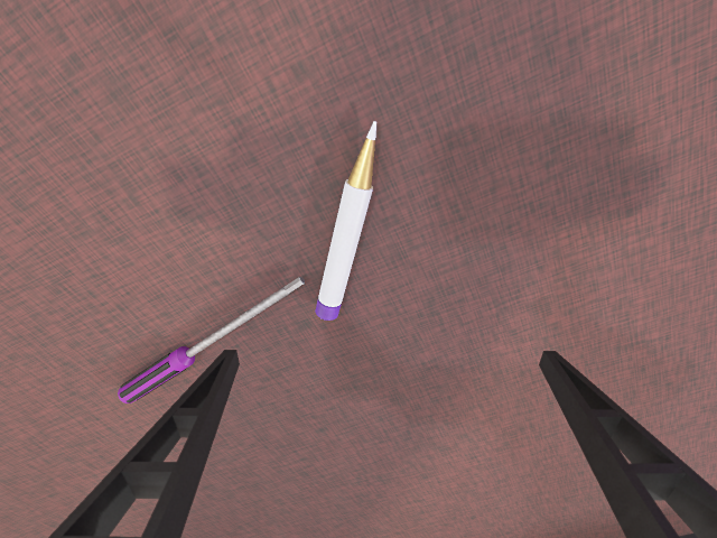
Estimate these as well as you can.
the screwdriver @ [186, 353] further than 4 inches from cam
Yes.
the marker @ [347, 231] further than 4 inches from cam
Yes.
the surface at [624, 332] further than 4 inches from cam
Yes.
the surface at [370, 70] further than 2.3 inches from cam
Yes.
the surface at [576, 326] further than 10 inches from cam
No.
the surface at [574, 166] further than 3.4 inches from cam
Yes.
distance from camera to the surface at [633, 402]?
10 inches.
Are the camera and the surface at [291, 45] separated by more than 13 inches?
No.
